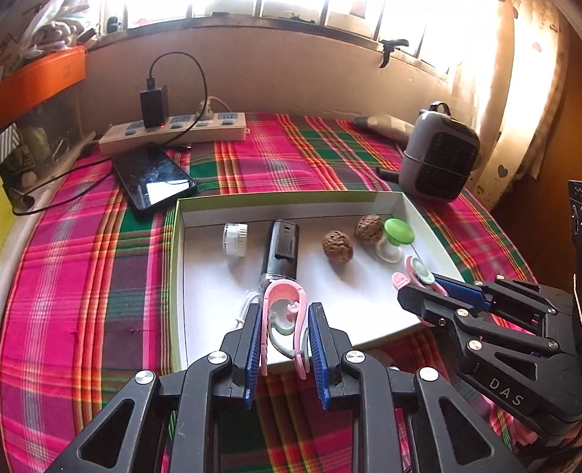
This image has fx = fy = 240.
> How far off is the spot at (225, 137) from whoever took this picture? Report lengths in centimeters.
Maybe 34.9 cm.
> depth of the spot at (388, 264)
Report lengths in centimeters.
22.8 cm or so.
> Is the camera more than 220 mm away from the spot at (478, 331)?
no
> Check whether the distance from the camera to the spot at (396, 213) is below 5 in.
no
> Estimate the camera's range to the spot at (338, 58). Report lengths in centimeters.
Roughly 43.4 cm.
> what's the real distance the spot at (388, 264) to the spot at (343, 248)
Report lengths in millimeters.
Looks like 61 mm.
